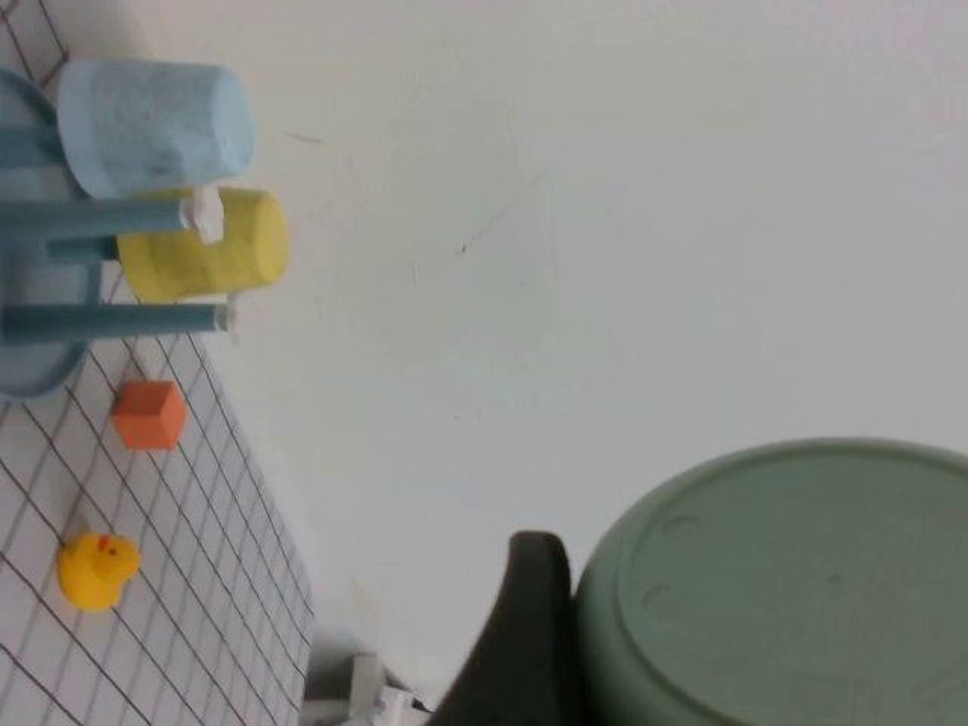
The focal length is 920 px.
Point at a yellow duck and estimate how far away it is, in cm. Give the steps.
Position in the image: (99, 569)
Edge pixels: (92, 611), (101, 534)
Size in pixels = √((101 − 92)² + (611 − 534)²) = 78 px
Actual size ≈ 4.8 cm
Distance from the camera = focal length × actual size / size in pixels = 920 × 4.8 / 78 = 56.6 cm
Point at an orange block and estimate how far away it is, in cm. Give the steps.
Position in the image: (148, 413)
Edge pixels: (111, 415), (185, 415)
Size in pixels = 185 − 111 = 74 px
Actual size ≈ 5.2 cm
Distance from the camera = focal length × actual size / size in pixels = 920 × 5.2 / 74 = 64.6 cm
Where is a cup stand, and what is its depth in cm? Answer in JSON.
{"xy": [23, 371], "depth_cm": 55.1}
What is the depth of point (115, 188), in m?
0.551
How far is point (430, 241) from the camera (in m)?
0.736
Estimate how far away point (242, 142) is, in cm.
55.1
